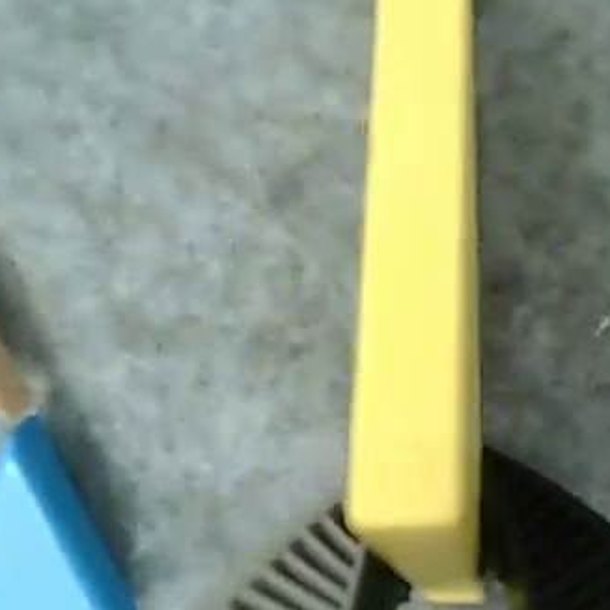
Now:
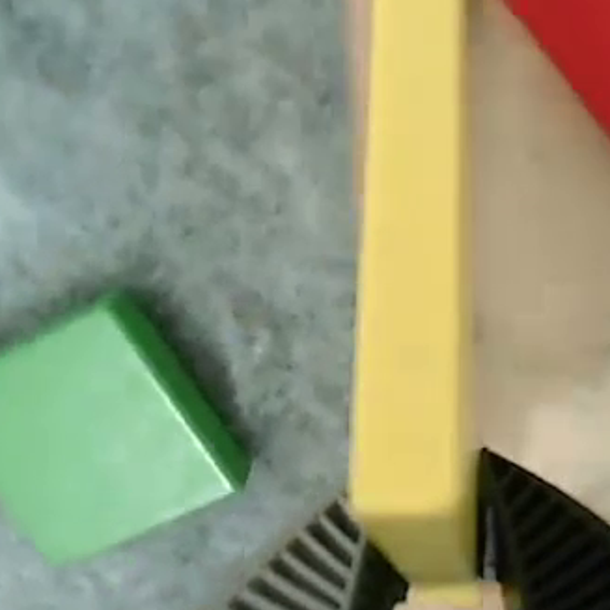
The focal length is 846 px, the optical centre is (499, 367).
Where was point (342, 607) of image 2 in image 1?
on the gripper
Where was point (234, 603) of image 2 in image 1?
on the gripper
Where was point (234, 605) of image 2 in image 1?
on the gripper
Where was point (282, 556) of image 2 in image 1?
on the gripper
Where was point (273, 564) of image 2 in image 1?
on the gripper
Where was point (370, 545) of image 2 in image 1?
on the gripper
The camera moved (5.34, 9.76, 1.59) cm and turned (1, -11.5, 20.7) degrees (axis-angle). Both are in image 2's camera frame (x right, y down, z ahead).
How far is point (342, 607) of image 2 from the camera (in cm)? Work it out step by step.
Match in image 1: it moves with the camera, so can't triangulate
Depth by eye ~ 9.5 cm
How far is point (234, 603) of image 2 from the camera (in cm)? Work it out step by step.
Match in image 1: it moves with the camera, so can't triangulate
Depth by eye ~ 9.6 cm
